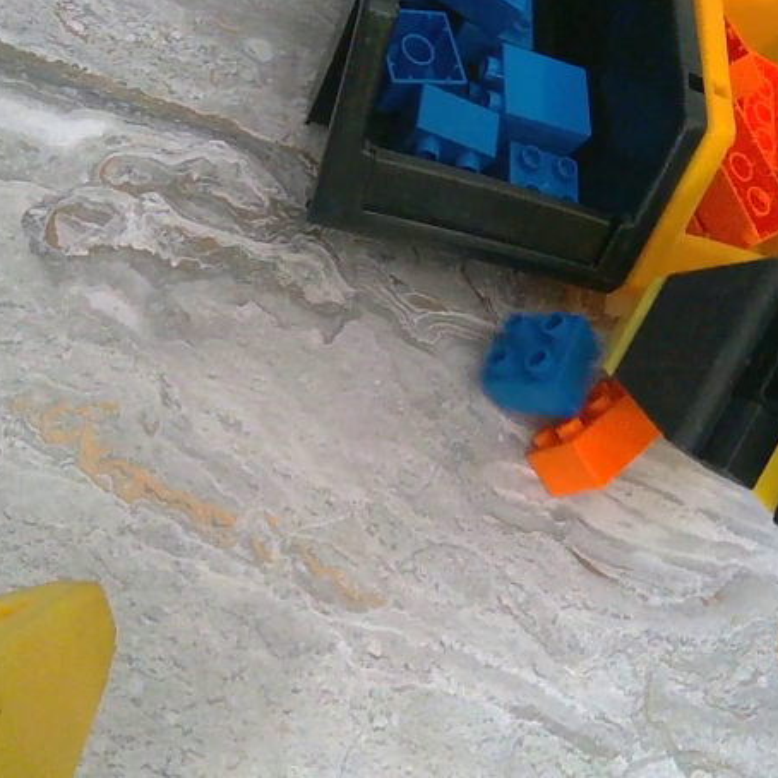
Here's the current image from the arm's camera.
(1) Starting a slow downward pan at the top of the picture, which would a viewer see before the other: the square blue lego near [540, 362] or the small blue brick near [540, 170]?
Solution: the small blue brick
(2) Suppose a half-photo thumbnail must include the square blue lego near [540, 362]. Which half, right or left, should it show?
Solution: right
